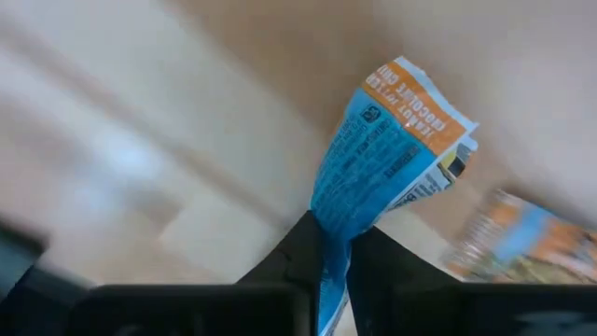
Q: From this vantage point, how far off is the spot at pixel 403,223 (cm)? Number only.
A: 11.9
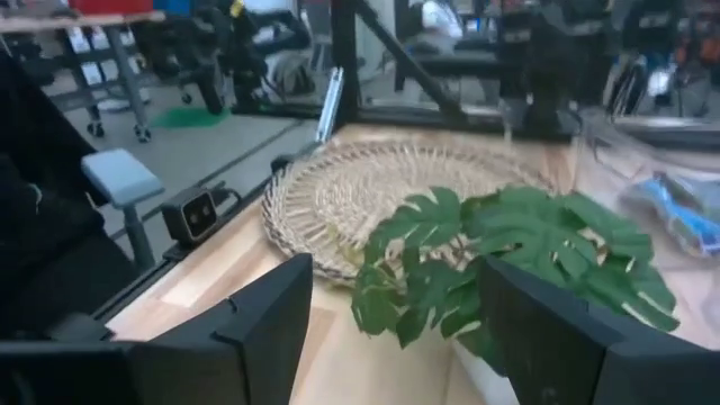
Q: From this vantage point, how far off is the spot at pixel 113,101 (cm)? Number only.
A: 378.3
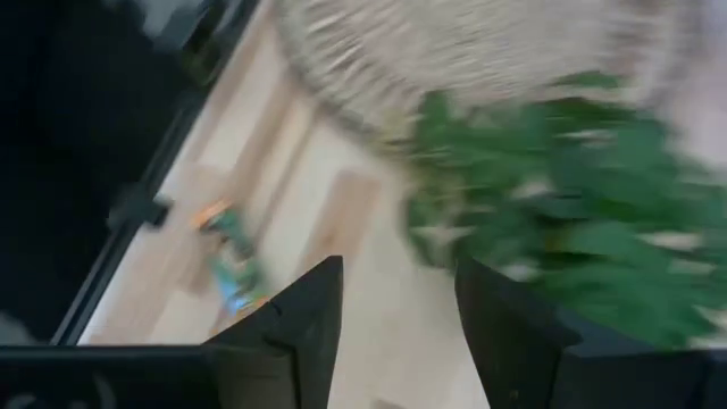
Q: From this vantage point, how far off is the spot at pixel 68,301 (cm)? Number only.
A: 30.2
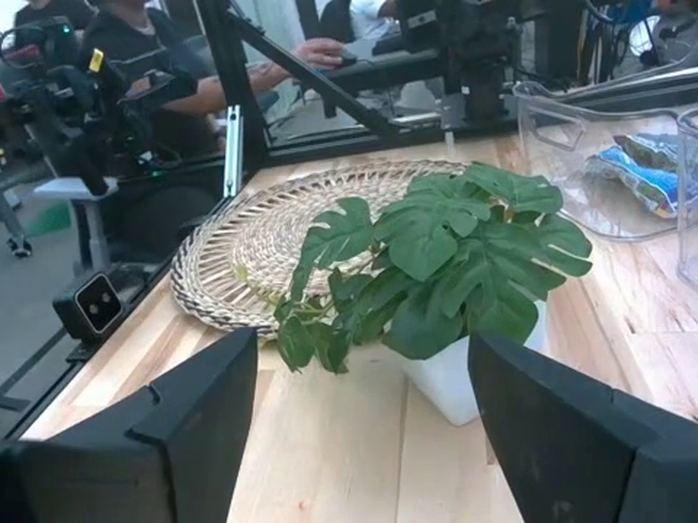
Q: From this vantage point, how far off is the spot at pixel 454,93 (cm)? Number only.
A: 71.0
